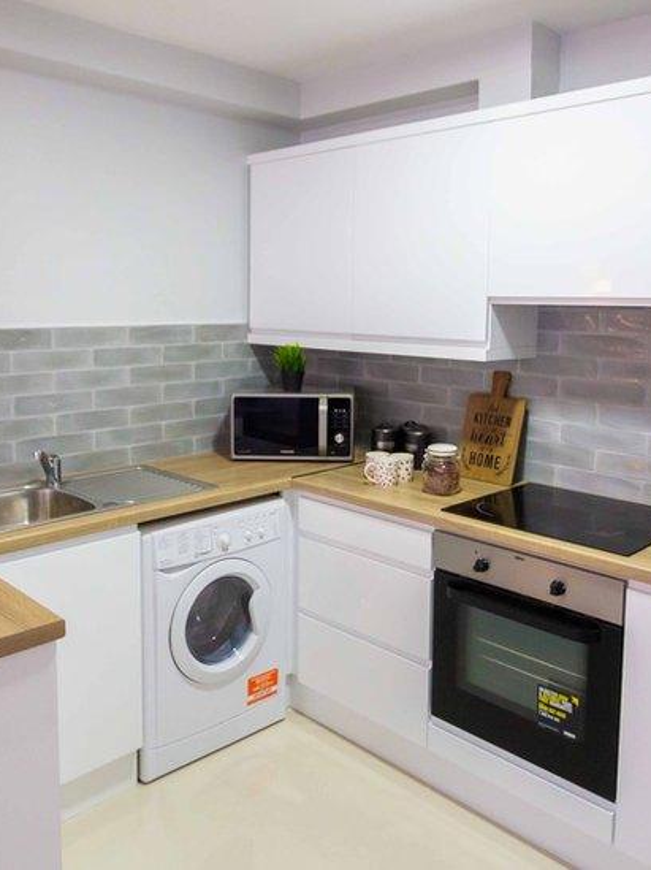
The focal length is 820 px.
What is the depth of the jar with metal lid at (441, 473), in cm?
274.8
